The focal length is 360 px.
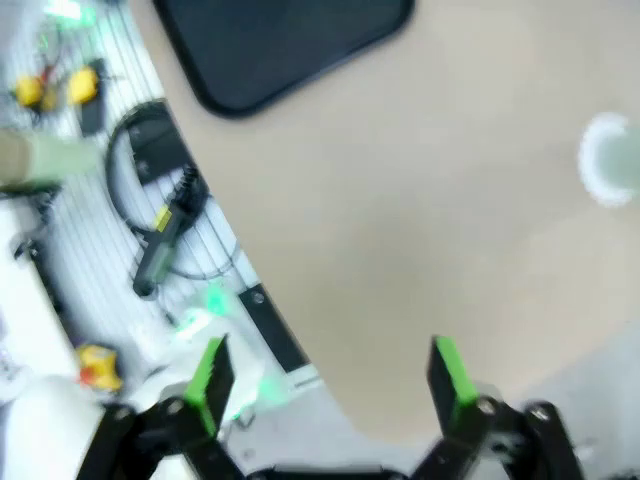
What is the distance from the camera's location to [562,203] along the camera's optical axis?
0.991ft

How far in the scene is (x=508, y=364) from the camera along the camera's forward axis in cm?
34.6

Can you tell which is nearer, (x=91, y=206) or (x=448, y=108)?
(x=448, y=108)

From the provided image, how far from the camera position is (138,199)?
1.854 ft

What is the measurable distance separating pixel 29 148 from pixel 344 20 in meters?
0.502

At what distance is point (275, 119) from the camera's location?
0.368 meters

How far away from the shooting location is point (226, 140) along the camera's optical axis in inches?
15.20

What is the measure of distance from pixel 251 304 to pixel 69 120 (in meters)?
0.521

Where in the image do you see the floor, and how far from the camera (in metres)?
(207, 240), 0.535 metres

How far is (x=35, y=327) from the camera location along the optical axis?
639 mm

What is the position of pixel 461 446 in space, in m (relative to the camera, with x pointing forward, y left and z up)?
(0.074, -0.037, -0.047)

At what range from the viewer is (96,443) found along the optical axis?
74mm

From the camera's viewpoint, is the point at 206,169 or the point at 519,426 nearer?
the point at 519,426

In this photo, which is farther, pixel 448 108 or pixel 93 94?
pixel 93 94

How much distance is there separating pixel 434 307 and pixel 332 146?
197 millimetres

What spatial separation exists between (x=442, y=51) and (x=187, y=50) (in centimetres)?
28.4

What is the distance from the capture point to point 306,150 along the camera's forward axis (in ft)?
1.202

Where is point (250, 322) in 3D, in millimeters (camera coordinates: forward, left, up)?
(553, 91, -110)
